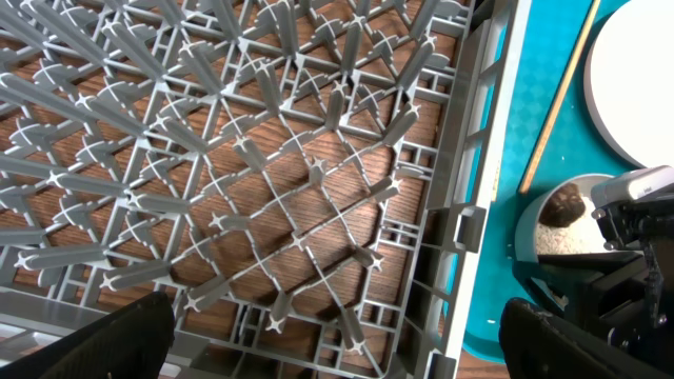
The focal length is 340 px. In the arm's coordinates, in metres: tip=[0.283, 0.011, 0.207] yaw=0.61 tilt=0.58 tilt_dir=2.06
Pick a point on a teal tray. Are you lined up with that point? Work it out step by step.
Teal tray: at (579, 154)
Going straight down, the gripper lands at: (317, 256)
Offset right in the image ≈ 0.252 m
Offset up in the image ≈ 0.099 m
Image right, in the arm's axes = (cos(yaw), sin(yaw)) = (cos(0.61), sin(0.61)) = (0.820, 0.573)
Image up, in the arm's axes = (-sin(yaw), cos(yaw)) = (-0.573, 0.820)
Move = offset right · image right + offset up · image up = 0.252 · (0.820, 0.573) + 0.099 · (-0.573, 0.820) = (0.150, 0.226) m
Goal = tip + move = (0.283, 0.011) + (0.150, 0.226) = (0.433, 0.237) m
Distance to move = √(0.150² + 0.226²) = 0.271 m
Lined up (within 0.02 m)? 0.271 ≥ 0.02, so no
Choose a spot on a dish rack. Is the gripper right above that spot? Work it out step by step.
Dish rack: at (242, 66)
Going straight down, the gripper lands at: (317, 256)
Offset right in the image ≈ -0.070 m
Offset up in the image ≈ 0.165 m
Image right, in the arm's axes = (cos(yaw), sin(yaw)) = (cos(0.61), sin(0.61)) = (0.820, 0.573)
Image up, in the arm's axes = (-sin(yaw), cos(yaw)) = (-0.573, 0.820)
Move = offset right · image right + offset up · image up = -0.070 · (0.820, 0.573) + 0.165 · (-0.573, 0.820) = (-0.152, 0.095) m
Goal = tip + move = (0.283, 0.011) + (-0.152, 0.095) = (0.131, 0.106) m
Distance to move = √((-0.152)² + 0.095²) = 0.179 m
Lined up (within 0.02 m)? 0.179 ≥ 0.02, so no
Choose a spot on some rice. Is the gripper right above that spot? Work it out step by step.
Rice: at (574, 240)
Going straight down, the gripper lands at: (317, 256)
Offset right in the image ≈ 0.236 m
Offset up in the image ≈ 0.016 m
Image right, in the arm's axes = (cos(yaw), sin(yaw)) = (cos(0.61), sin(0.61)) = (0.820, 0.573)
Image up, in the arm's axes = (-sin(yaw), cos(yaw)) = (-0.573, 0.820)
Move = offset right · image right + offset up · image up = 0.236 · (0.820, 0.573) + 0.016 · (-0.573, 0.820) = (0.184, 0.148) m
Goal = tip + move = (0.283, 0.011) + (0.184, 0.148) = (0.467, 0.159) m
Distance to move = √(0.184² + 0.148²) = 0.236 m
Lined up (within 0.02 m)? 0.236 ≥ 0.02, so no
